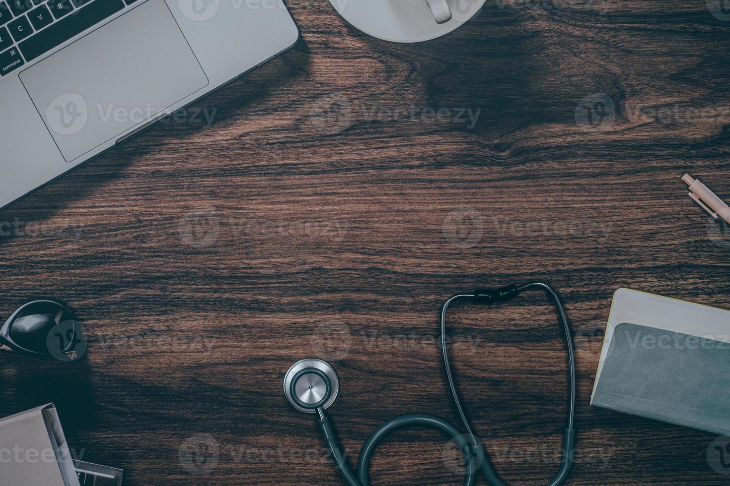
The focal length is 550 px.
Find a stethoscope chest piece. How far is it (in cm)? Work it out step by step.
Pixel: (311, 385)
Endpoints: (284, 394), (337, 377)
Apparent size = sqrt((337 - 284)**2 + (394 - 377)**2) = 56 px
Real size ~ 4.6 cm
Depth = focal length * real size / apparent size = 550 * 4.6 / 56 = 45.2 cm
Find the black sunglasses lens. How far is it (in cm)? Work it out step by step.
Pixel: (39, 326)
Endpoints: (13, 339), (69, 312)
Apparent size = sqrt((69 - 13)**2 + (339 - 312)**2) = 62 px
Real size ~ 5.1 cm
Depth = focal length * real size / apparent size = 550 * 5.1 / 62 = 45.2 cm
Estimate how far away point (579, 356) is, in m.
0.47
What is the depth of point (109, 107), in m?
0.43
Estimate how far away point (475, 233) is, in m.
0.47
